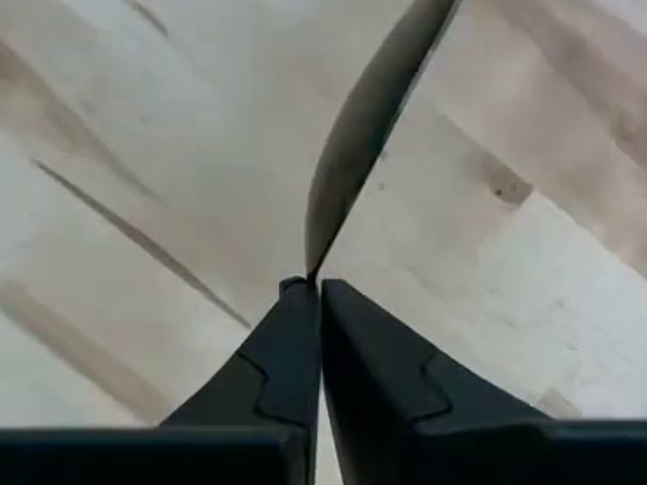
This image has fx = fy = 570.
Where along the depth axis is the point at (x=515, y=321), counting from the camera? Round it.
Roughly 0.18 m

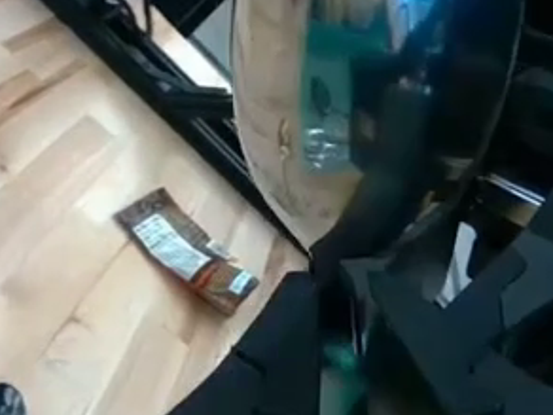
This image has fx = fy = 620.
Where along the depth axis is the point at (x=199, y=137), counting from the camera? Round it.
Roughly 0.63 m

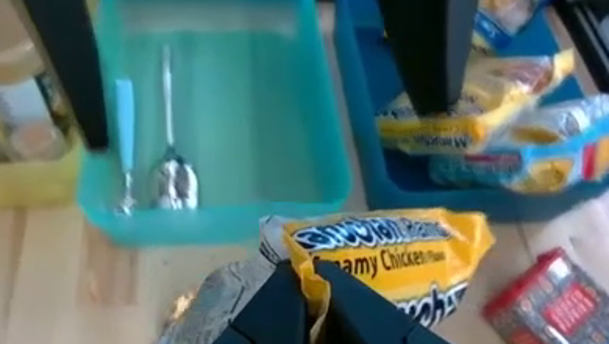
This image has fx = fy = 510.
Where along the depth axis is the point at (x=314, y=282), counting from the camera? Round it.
Roughly 0.09 m

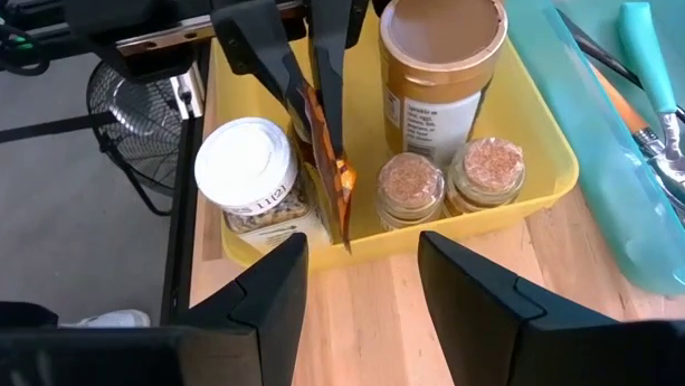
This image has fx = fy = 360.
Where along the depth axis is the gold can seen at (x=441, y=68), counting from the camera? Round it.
Roughly 0.17 m

